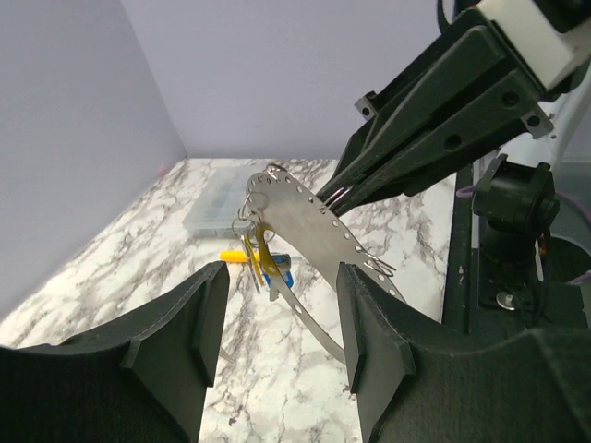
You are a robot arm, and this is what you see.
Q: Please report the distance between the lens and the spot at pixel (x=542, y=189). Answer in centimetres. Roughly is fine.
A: Looks like 41 centimeters.
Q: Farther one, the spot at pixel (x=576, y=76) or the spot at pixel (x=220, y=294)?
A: The spot at pixel (x=576, y=76) lies farther out.
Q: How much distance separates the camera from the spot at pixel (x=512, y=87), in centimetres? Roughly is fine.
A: I'd estimate 18 centimeters.
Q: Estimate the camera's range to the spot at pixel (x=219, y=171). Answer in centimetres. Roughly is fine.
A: About 81 centimeters from the camera.
